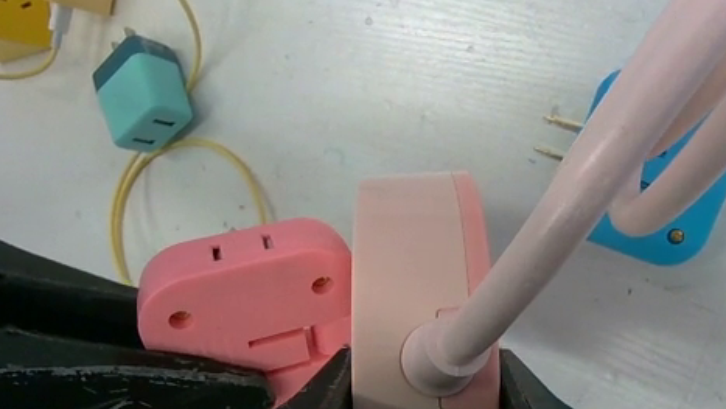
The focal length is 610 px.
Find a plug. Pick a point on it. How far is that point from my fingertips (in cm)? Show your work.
Where the fingertips would meet: at (429, 363), depth ≈ 14.9 cm
Plug: at (145, 101), depth ≈ 30.1 cm
Ahead = object depth − fingertip depth = 30.1 − 14.9 = 15.2 cm
Right of the fingertips ≈ -14.2 cm
Down from the fingertips ≈ -11.1 cm
Distance = √(ahead² + right² + down²) = √(15.2² + (-14.2)² + (-11.1)²) = 23.6 cm
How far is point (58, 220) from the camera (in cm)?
39.3
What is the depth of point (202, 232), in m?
0.338
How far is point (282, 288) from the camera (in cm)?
15.5
